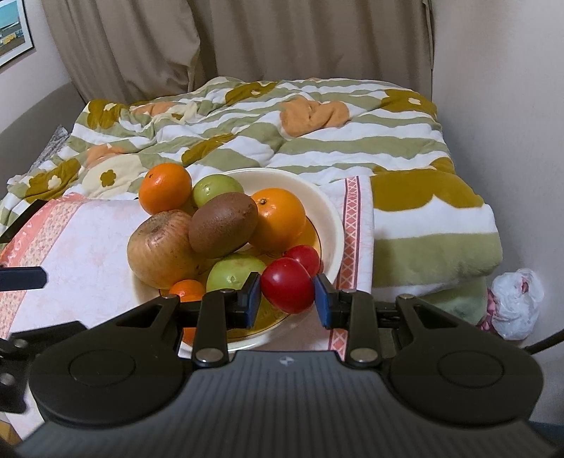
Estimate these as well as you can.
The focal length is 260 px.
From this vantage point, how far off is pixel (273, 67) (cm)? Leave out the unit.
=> 121.7
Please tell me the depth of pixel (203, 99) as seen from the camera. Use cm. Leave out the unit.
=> 102.5
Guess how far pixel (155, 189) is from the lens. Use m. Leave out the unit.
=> 0.229
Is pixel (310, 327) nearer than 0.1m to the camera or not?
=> No
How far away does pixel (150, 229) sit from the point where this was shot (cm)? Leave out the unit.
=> 20.1
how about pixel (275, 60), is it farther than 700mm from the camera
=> Yes
